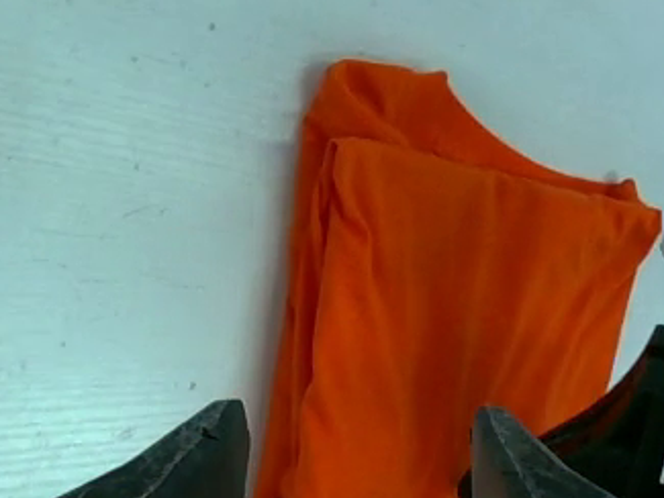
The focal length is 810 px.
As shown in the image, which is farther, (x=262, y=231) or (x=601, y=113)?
(x=601, y=113)

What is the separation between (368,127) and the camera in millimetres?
339

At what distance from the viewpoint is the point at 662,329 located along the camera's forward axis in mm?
313

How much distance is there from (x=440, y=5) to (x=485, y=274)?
0.127 m

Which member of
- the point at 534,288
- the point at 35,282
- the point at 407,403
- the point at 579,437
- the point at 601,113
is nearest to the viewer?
the point at 35,282

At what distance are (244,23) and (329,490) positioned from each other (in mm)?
190

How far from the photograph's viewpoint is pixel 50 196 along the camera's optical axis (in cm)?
28.4

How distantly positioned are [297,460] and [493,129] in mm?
198

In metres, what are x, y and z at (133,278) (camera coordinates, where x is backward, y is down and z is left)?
(-0.303, 0.011, 0.073)

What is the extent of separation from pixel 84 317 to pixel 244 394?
0.076 metres

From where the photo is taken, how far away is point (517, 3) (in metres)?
0.416

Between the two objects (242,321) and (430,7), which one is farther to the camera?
(430,7)

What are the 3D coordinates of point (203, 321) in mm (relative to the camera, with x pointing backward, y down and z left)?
(-322, 29, 51)

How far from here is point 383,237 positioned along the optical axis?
340 millimetres

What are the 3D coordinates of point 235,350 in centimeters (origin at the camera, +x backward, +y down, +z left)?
(-33.2, 4.2, 3.9)

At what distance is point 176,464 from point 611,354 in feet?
1.239

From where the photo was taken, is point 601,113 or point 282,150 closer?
point 282,150

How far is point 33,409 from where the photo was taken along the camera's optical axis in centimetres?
28.4

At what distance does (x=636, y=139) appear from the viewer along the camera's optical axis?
490 millimetres

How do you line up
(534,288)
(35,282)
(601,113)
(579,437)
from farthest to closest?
(601,113), (534,288), (579,437), (35,282)

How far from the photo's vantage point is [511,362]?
399 millimetres

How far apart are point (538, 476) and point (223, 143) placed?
24.2 cm

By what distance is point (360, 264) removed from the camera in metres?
0.333
